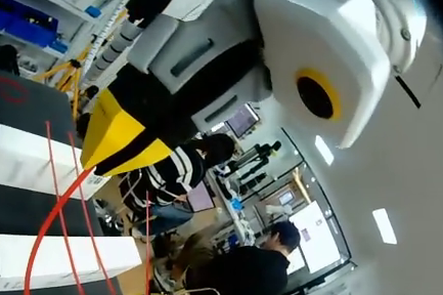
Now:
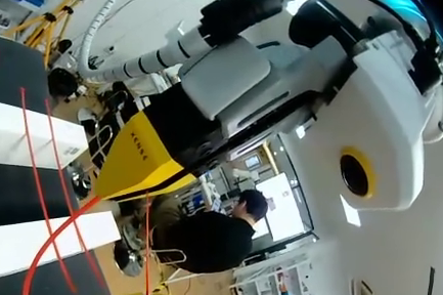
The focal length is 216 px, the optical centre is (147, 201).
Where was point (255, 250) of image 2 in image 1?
[293, 287]
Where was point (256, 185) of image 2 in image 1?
[289, 218]
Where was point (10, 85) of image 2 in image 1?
[38, 120]
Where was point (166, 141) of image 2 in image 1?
[118, 98]
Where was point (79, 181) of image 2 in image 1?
[111, 223]
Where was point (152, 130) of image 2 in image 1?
[111, 95]
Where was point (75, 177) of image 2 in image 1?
[107, 219]
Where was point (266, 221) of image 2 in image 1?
[301, 253]
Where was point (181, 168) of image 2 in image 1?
[143, 127]
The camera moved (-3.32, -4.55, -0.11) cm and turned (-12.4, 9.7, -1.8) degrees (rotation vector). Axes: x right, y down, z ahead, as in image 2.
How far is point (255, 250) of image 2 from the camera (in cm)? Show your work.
Match in image 1: (293, 287)
Lens distortion: too large to triangulate
Depth by eye ≈ 528.9 cm
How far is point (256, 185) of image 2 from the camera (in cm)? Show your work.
Match in image 1: (289, 218)
Lens distortion: too large to triangulate
Depth by eye ≈ 196.9 cm
